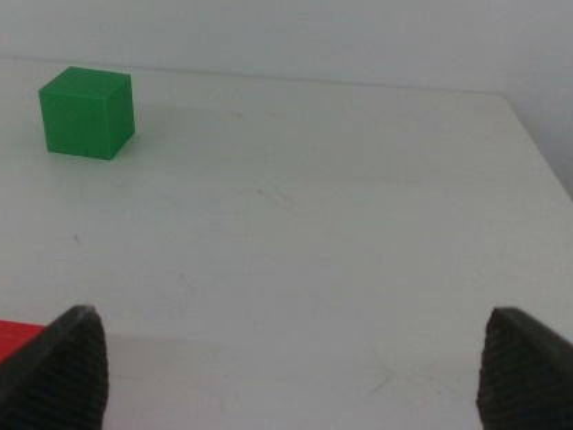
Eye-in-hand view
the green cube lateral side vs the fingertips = left
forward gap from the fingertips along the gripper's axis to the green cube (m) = 0.355
